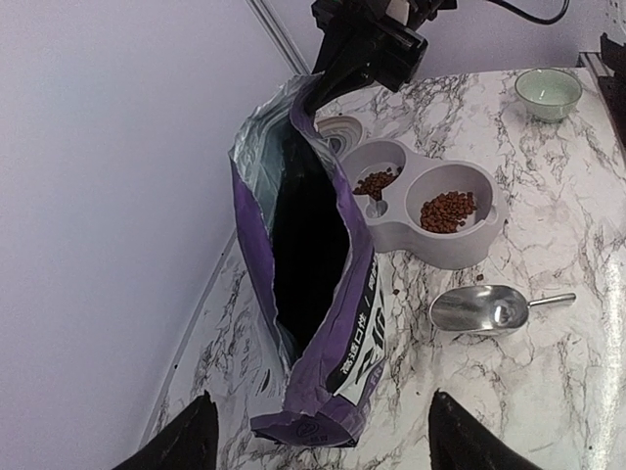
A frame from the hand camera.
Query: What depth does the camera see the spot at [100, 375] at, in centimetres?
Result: 45.5 centimetres.
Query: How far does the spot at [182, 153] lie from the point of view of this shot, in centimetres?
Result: 59.1 centimetres.
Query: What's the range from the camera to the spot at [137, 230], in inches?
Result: 20.6 inches.
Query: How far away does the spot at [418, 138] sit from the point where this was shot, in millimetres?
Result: 581 millimetres.
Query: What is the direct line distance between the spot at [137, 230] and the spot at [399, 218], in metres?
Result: 0.438 metres.
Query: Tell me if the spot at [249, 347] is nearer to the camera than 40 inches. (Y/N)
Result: Y.
